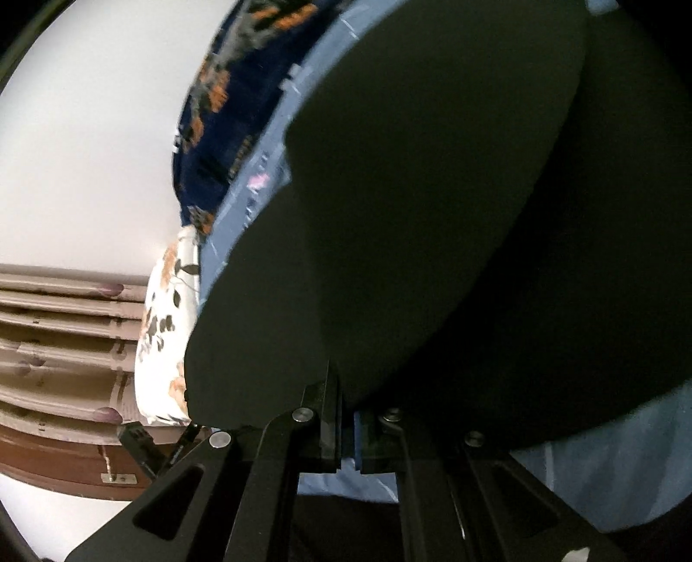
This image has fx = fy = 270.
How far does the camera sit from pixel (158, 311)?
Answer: 679 millimeters.
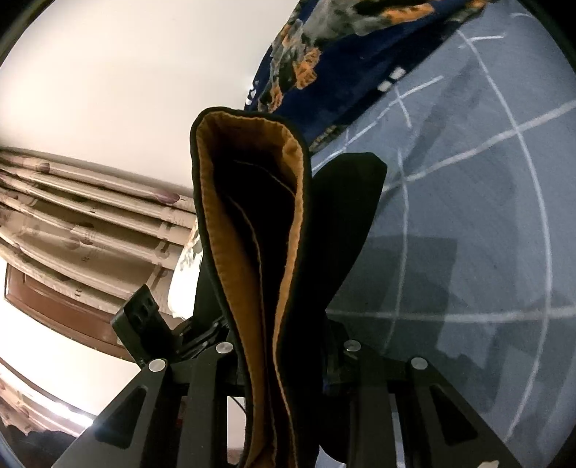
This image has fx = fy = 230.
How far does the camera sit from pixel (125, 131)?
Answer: 668 millimeters.
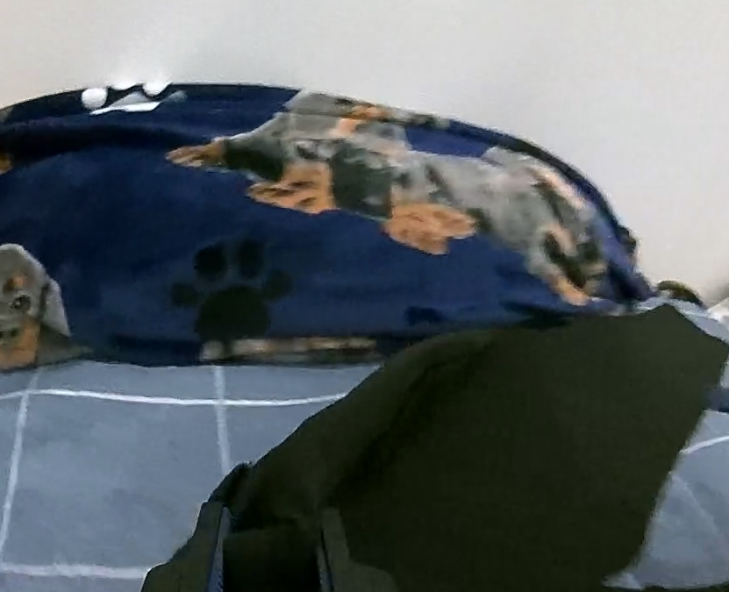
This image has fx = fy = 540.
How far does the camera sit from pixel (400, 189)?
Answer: 434 millimeters.
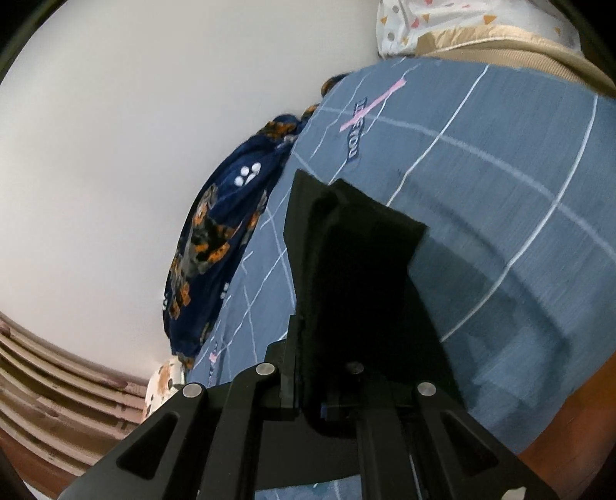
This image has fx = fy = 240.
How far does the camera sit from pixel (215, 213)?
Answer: 515 millimeters.
